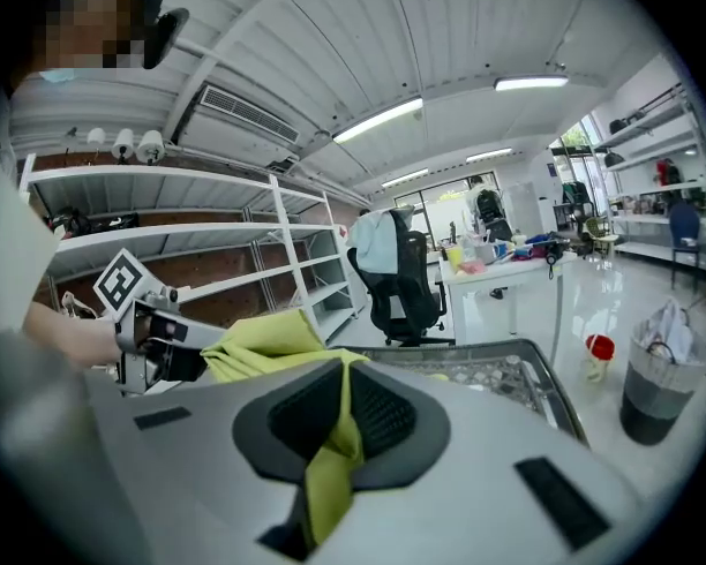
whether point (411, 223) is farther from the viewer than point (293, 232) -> no
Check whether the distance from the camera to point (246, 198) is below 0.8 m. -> no
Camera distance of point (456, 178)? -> approx. 4.08 m
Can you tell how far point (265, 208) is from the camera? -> approx. 2.02 m
